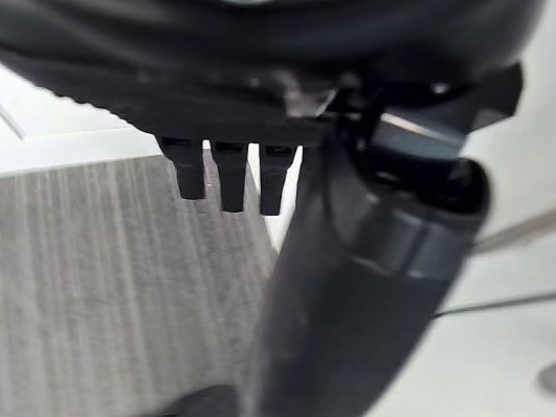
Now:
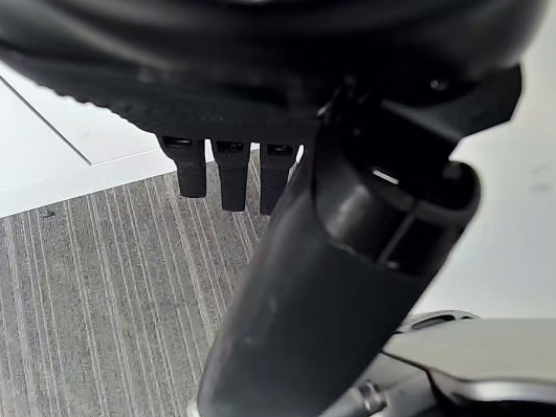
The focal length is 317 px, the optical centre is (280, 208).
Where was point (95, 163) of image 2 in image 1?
[26, 137]
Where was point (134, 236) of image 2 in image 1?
[64, 224]
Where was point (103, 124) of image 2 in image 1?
[36, 95]
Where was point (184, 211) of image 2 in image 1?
[125, 201]
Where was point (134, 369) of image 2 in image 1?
[47, 370]
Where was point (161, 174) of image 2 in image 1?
[105, 160]
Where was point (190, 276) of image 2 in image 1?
[122, 271]
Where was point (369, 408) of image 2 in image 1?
moved
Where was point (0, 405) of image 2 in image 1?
out of view
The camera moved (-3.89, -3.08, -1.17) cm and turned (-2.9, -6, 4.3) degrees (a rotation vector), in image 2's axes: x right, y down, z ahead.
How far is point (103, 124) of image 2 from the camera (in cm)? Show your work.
In image 1: (36, 95)
Lens distortion: small
With the camera's turn undone = (36, 95) rotated by (2.9, 6, -4.3) degrees = (74, 102)
Parallax in x = 74 - 103 = -29 px
Pixels from centre = 74 - 280 = -206 px
Depth = (focal length × move right - pixels from centre × move ahead) / parallax = (317 × (-3.89) - (-206) × (-1.17)) / (-29) = (-1233.13 - 241.02) / (-29) = -1474.15 / (-29) = 50.8 cm
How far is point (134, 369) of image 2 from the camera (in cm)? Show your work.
In image 1: (47, 370)
Lens distortion: small
With the camera's turn undone = (47, 370) rotated by (2.9, 6, -4.3) degrees = (110, 355)
Parallax in x = 110 - 134 = -24 px
Pixels from centre = 110 - 280 = -170 px
Depth = (focal length × move right - pixels from centre × move ahead) / parallax = (317 × (-3.89) - (-170) × (-1.17)) / (-24) = (-1233.13 - 198.9) / (-24) = -1432.03 / (-24) = 59.7 cm
